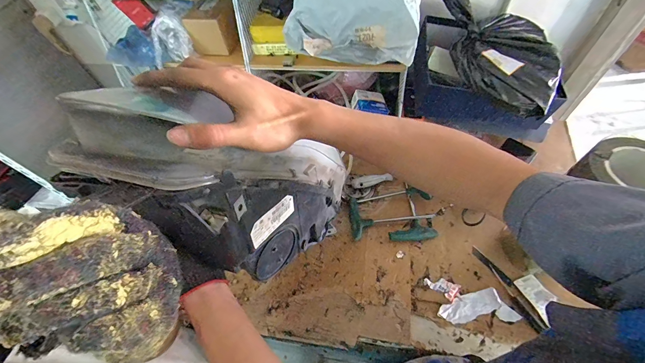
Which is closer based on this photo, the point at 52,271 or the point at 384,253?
the point at 52,271

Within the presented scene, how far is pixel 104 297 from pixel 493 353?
0.648 metres

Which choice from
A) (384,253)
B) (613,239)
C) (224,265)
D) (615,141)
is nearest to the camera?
(613,239)

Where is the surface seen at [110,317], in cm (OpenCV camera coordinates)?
(-12.4, 8.0, 17.2)

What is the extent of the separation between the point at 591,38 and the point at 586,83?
11.0 cm

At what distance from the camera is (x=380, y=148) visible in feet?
1.059

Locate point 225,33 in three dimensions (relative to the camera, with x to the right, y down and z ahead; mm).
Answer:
(-247, -376, 746)

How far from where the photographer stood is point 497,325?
0.580 metres

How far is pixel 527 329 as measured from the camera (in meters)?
0.567

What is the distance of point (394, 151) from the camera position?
0.323m

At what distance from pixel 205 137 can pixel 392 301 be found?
0.527m

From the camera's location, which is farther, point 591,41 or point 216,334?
point 591,41

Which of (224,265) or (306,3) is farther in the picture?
(306,3)

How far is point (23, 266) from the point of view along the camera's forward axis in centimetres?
15.0

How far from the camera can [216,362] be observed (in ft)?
1.079

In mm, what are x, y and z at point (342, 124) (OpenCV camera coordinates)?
(21, -59, 305)

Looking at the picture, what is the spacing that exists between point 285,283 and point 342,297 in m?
0.133

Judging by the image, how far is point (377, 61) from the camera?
0.556 meters

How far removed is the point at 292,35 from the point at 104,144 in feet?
1.276

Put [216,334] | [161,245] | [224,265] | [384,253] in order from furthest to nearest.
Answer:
[384,253] > [224,265] > [216,334] > [161,245]

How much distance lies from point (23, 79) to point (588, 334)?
4.506 ft

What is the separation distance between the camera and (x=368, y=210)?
73.8cm

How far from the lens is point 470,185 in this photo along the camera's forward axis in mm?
328
